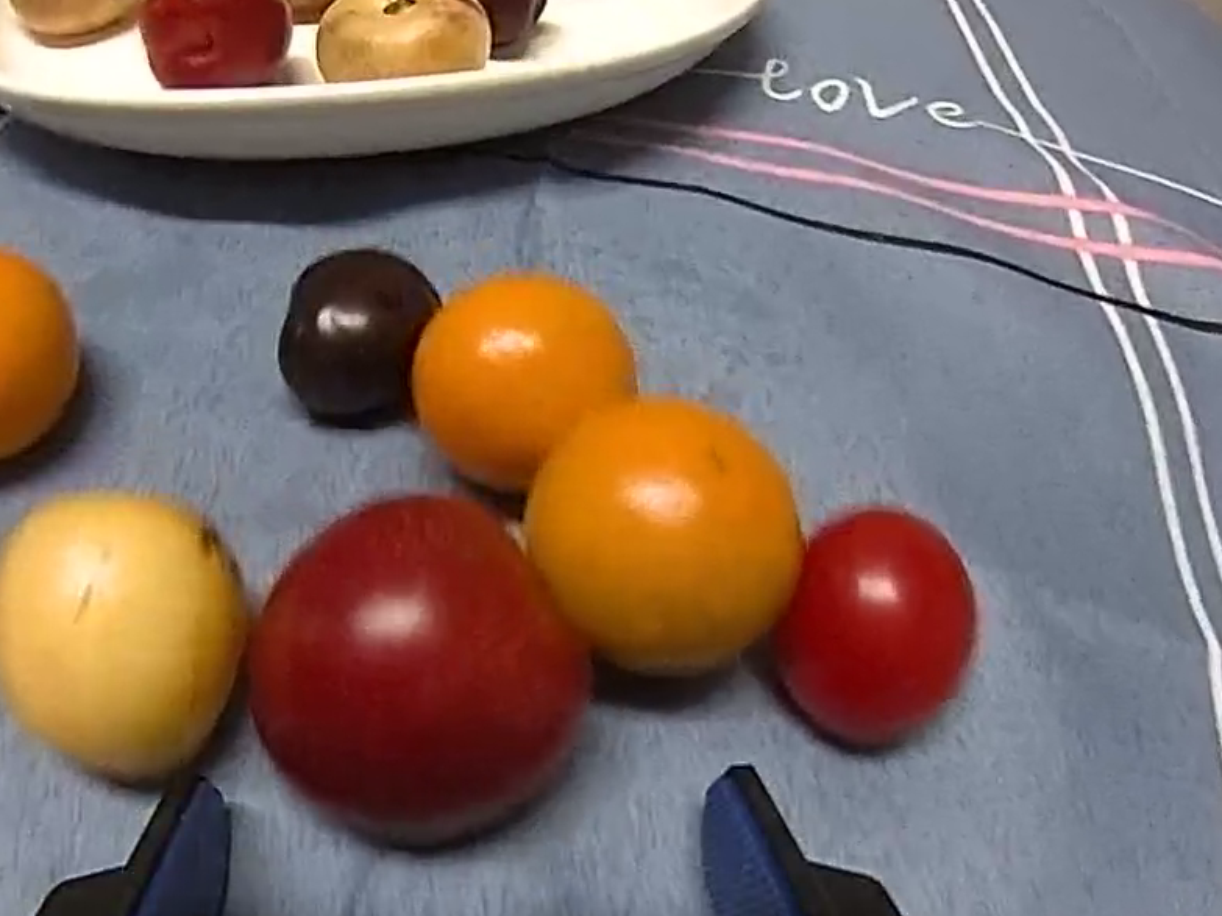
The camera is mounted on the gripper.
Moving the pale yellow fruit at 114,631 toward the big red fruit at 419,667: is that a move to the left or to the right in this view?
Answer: right
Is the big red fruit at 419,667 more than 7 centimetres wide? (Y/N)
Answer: N
